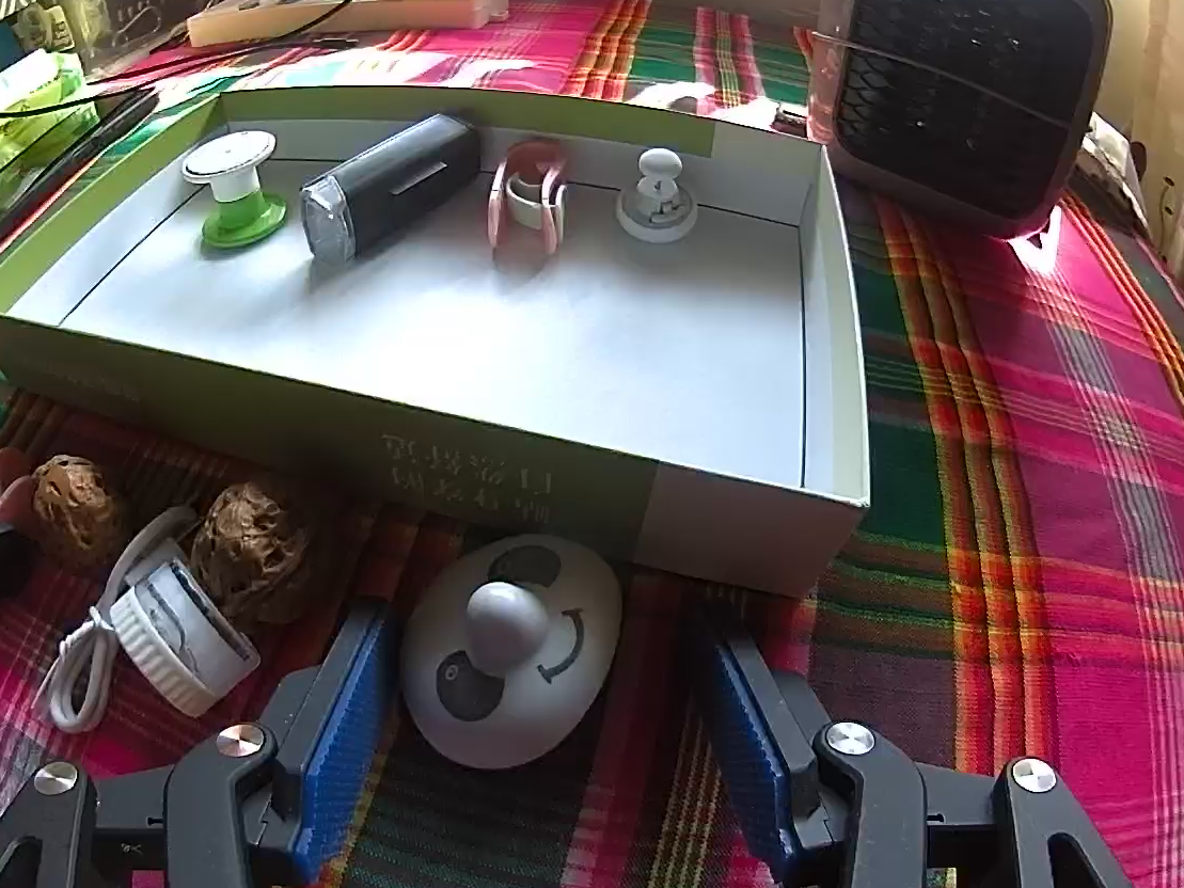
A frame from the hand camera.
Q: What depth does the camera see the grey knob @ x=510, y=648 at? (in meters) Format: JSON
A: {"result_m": 0.099}
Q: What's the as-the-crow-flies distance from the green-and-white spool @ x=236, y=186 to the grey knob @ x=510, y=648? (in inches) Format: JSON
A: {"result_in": 7.0}
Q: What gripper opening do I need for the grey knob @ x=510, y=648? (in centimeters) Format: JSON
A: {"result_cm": 1.3}
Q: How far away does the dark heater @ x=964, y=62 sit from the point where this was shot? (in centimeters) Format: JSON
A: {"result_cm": 16.9}
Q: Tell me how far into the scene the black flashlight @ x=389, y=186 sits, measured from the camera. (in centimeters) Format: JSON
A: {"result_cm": 18.7}
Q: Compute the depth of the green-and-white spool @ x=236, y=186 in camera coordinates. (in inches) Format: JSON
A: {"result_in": 7.5}
